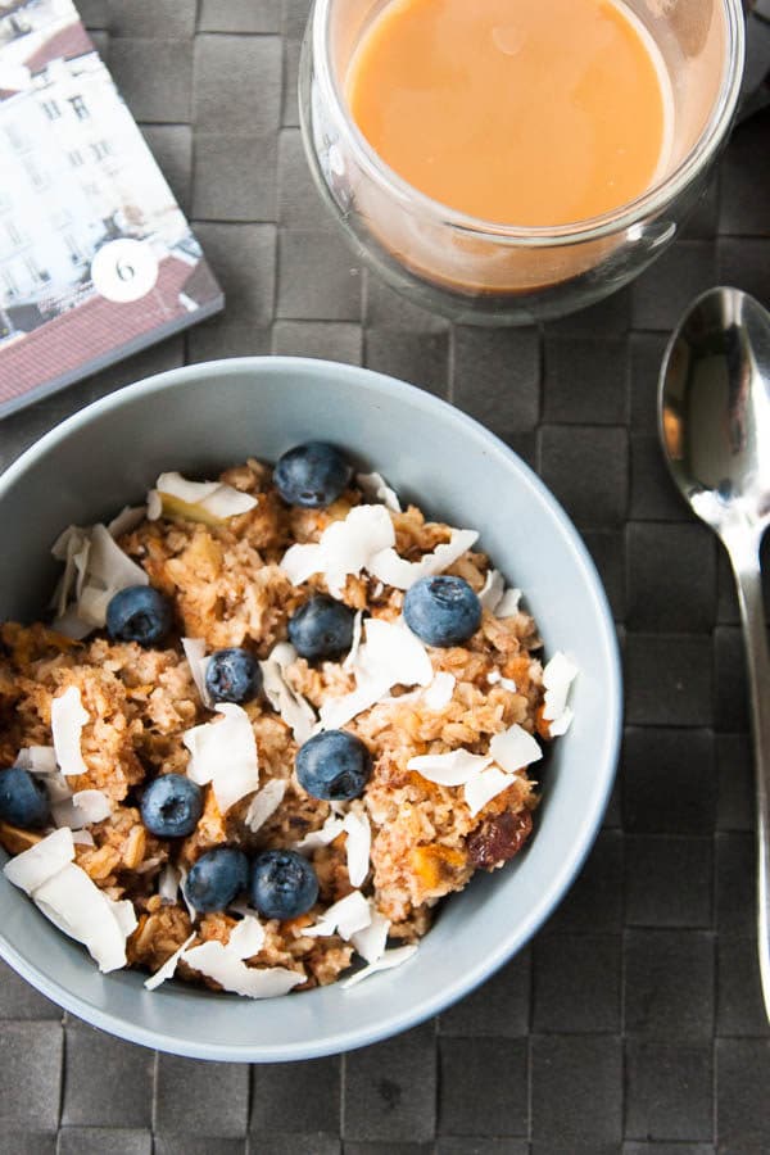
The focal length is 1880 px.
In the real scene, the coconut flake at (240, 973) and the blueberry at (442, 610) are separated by 9 cm, point to point.
